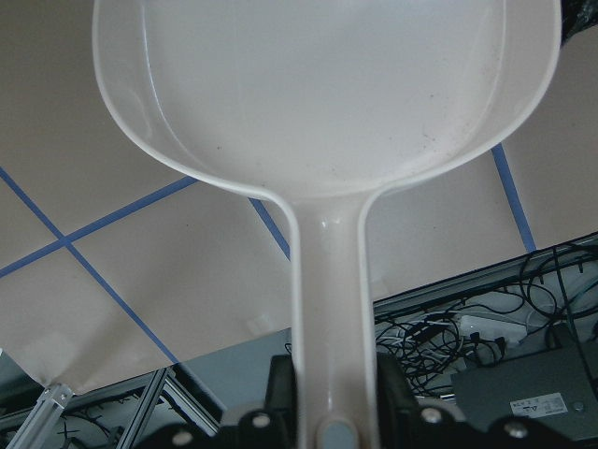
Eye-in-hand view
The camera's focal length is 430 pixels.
Input: Need depth of the point at (193,201) from the camera.
Output: 52.5 centimeters.
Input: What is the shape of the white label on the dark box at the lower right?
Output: The label is rectangular.
Input: Tell me by how much the spot located at (327,94) is farther from the camera than the point at (221,434).
Output: 12.2 centimeters.
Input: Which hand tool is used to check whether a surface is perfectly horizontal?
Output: A spirit level
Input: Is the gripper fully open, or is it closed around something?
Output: The gripper is closed around the handle of a white object.
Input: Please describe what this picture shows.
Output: A white object with a broad, curved head and a long handle is seen close up in front of a pale surface marked with blue lines, with tangled cables and a dark box near the lower right.
Input: Depth of the point at (114,233) from the viewer?
Output: 56.6 centimeters.
